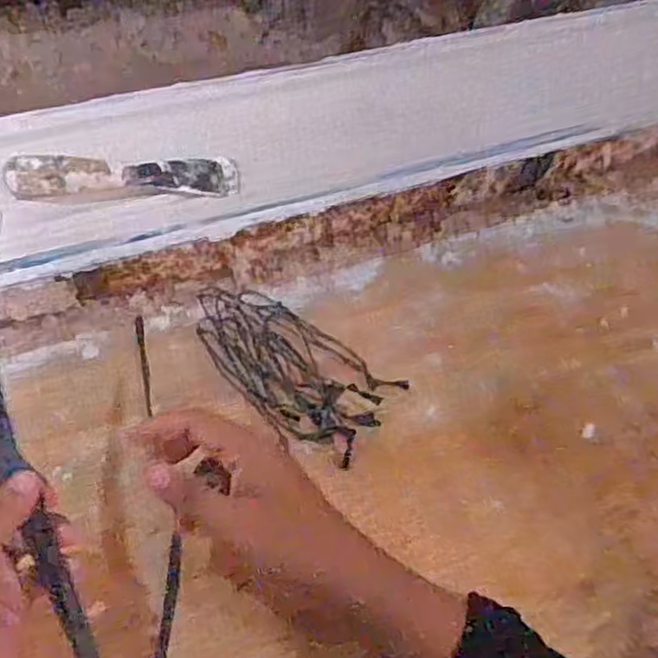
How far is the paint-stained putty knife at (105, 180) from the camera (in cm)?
53.0
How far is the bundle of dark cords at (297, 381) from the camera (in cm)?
51.2
